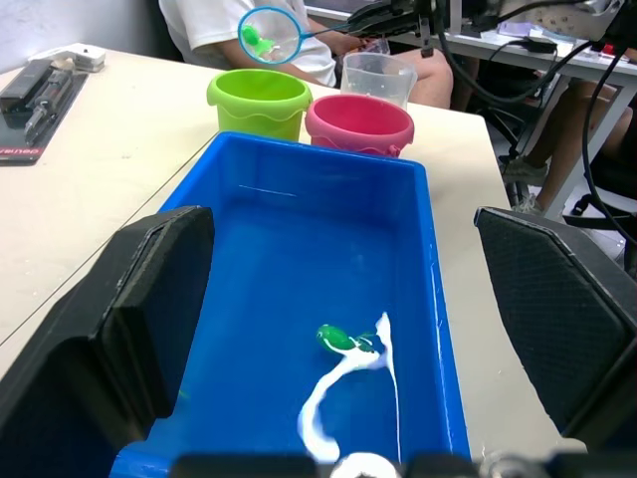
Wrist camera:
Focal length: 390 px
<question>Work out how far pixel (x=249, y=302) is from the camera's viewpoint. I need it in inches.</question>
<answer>11.2 inches</answer>
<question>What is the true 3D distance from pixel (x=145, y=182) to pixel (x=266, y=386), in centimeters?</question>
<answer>28.1 centimeters</answer>
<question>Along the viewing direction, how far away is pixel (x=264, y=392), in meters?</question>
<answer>0.229 meters</answer>
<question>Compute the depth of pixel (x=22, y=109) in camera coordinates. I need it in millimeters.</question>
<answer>492 millimeters</answer>
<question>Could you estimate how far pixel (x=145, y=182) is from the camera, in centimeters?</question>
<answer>41.6 centimeters</answer>
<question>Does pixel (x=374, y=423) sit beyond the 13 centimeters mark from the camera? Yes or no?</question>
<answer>yes</answer>
